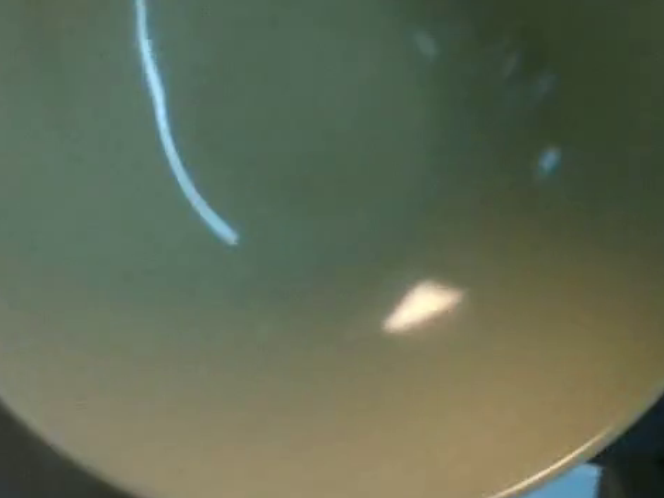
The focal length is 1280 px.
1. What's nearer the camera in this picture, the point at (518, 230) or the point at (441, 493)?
the point at (441, 493)
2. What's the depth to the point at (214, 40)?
around 36.5 centimeters
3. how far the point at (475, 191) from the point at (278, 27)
around 7.4 centimeters
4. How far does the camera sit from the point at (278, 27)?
around 36.9 centimeters
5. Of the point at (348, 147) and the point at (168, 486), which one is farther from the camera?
the point at (348, 147)
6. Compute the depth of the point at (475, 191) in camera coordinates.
around 37.0 centimeters
